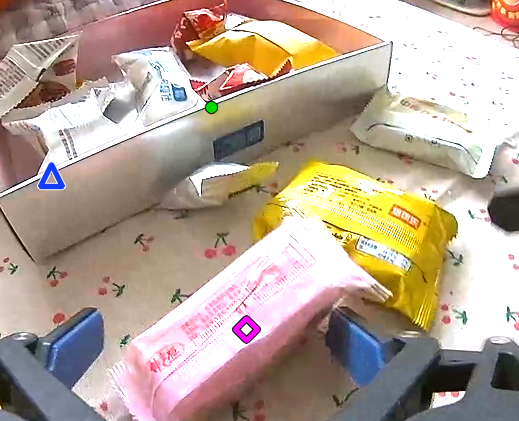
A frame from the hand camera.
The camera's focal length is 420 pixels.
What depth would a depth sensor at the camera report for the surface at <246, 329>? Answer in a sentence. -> The distance between the camera and the surface at <246, 329> comes out to 12.8 centimeters.
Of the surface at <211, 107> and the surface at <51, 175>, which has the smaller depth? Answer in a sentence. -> Between the surface at <211, 107> and the surface at <51, 175>, the one that comes first in depth is the surface at <51, 175>.
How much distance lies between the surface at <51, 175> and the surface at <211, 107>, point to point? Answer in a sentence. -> Going straight from the surface at <51, 175> to the surface at <211, 107> covers 8.4 centimeters.
